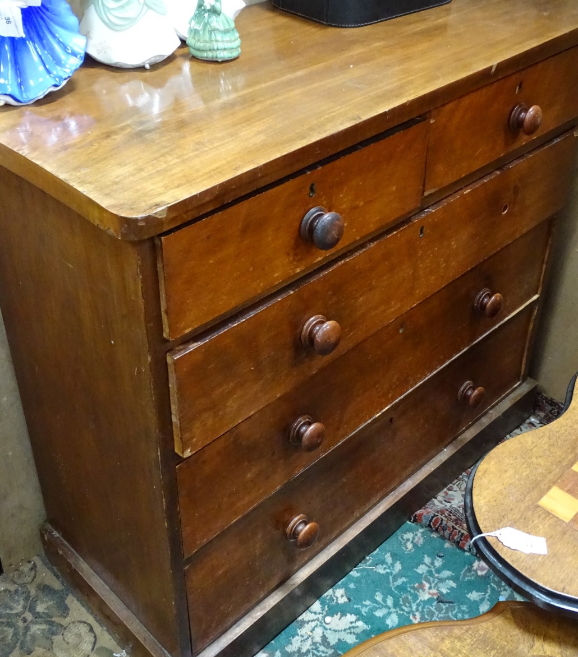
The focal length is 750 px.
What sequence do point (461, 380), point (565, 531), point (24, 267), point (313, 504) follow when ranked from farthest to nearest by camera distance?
point (461, 380), point (313, 504), point (24, 267), point (565, 531)

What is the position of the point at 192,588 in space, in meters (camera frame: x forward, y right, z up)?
(1.11, -0.14, -0.38)

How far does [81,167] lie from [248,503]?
553mm

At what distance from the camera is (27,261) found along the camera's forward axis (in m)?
1.01

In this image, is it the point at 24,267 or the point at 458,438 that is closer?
the point at 24,267

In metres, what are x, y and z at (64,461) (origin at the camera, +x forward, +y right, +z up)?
(1.24, -0.37, -0.22)

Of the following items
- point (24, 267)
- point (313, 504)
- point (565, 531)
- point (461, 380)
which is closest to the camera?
point (565, 531)

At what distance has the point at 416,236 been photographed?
1.13m

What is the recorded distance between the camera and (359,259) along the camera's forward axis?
41.2 inches

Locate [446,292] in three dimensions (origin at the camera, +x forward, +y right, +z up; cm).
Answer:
(129, 27, 6)

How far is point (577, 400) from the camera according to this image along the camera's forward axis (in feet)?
3.29

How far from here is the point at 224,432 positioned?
0.98 m

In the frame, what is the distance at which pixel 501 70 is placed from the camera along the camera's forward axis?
1079 millimetres

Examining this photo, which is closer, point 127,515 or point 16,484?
point 127,515

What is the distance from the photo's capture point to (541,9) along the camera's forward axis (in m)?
1.25

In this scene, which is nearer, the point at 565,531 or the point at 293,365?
the point at 565,531

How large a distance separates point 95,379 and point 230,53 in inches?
19.5

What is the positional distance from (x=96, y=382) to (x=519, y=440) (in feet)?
1.84

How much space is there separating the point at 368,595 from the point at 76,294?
2.81 feet

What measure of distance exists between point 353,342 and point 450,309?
0.93 feet

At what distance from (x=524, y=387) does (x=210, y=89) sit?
1109mm

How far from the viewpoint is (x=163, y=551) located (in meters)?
1.05

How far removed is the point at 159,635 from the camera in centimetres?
121
